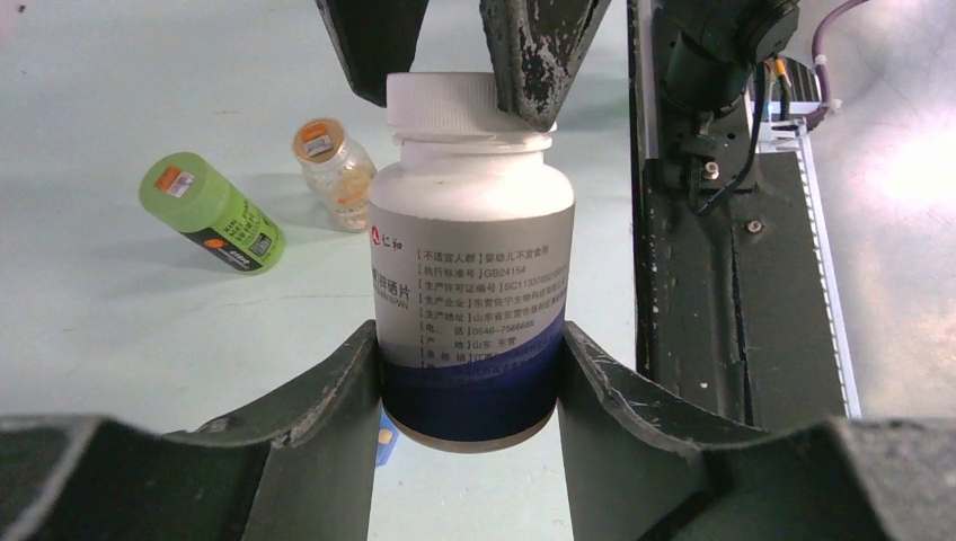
width (the white pill bottle at pixel x=469, y=202) (cm): 5
the lime-green tube at pixel x=191, y=197 span across (cm): 5
front-most of the white pill bottle at pixel x=469, y=202, the lime-green tube at pixel x=191, y=197: white pill bottle
the lime-green tube at pixel x=191, y=197 end-to-end length (cm): 11
the white pill bottle at pixel x=469, y=202 longest dimension (cm): 9
